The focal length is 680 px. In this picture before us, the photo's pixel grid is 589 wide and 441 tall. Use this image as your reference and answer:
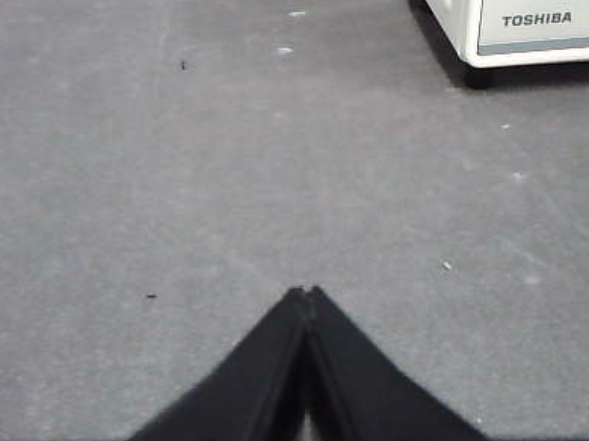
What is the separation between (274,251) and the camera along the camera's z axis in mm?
324

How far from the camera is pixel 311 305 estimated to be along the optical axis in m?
0.122

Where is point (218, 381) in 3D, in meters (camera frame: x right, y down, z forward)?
(-0.010, 0.022, 0.095)

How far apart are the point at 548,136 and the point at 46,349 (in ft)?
0.940

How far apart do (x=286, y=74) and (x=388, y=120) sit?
9.6cm

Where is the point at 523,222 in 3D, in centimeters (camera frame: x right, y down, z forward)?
(11.1, 0.1, 33.1)

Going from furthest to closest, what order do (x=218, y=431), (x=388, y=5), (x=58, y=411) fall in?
(x=388, y=5)
(x=58, y=411)
(x=218, y=431)

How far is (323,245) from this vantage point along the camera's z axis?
325 millimetres

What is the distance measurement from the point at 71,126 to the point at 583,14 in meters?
0.318

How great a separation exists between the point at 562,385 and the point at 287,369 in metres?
0.188

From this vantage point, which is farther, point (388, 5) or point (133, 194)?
point (388, 5)

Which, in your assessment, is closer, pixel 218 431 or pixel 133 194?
pixel 218 431

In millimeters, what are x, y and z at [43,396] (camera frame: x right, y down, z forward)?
(-94, 66, 265)

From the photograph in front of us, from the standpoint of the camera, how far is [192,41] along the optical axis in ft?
1.747

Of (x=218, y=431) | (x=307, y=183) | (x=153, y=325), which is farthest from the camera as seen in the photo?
(x=307, y=183)

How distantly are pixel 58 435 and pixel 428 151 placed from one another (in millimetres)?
238

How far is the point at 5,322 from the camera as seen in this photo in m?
0.297

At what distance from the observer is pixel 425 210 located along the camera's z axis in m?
0.343

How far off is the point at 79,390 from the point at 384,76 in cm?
29.4

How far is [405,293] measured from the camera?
297 mm

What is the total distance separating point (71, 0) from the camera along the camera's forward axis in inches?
24.46

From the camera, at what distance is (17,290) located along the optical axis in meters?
0.312

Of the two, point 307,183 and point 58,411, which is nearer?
point 58,411
